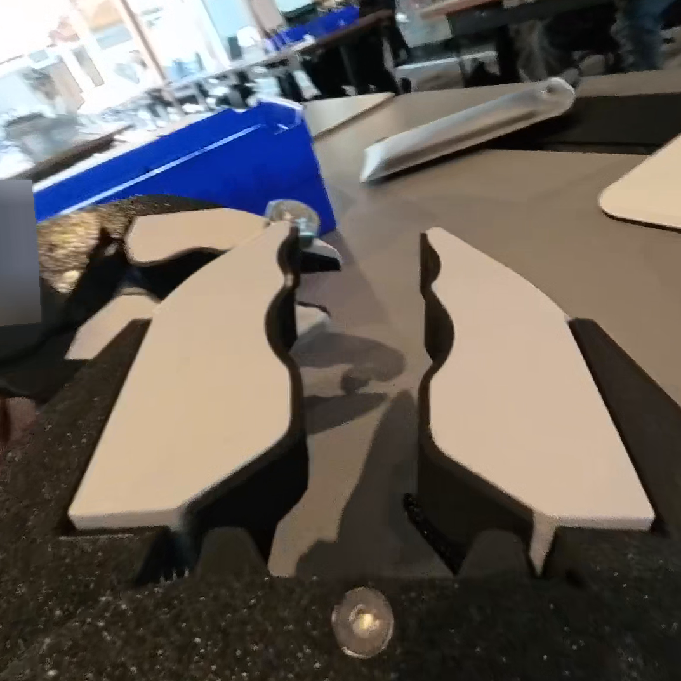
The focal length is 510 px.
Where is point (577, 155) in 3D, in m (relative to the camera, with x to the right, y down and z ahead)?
(0.181, -0.141, 0.361)

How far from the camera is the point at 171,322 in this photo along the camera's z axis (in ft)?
0.307

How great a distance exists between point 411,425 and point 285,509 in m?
0.147

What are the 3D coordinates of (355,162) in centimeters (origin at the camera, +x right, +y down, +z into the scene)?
(1.9, -20.5, 55.6)

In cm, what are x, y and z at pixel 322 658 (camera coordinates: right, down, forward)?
(-0.1, 2.8, 5.1)

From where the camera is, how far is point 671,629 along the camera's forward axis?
5.4cm

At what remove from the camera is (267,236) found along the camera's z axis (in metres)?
0.116

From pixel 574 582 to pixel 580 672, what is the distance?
0.013 m

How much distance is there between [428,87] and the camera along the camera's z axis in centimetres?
419.0

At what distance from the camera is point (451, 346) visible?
0.088 meters

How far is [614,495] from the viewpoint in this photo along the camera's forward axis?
6.5 cm

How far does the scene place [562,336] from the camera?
0.088m

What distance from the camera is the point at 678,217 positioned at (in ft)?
0.831

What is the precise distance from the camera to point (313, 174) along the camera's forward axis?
15.19 inches
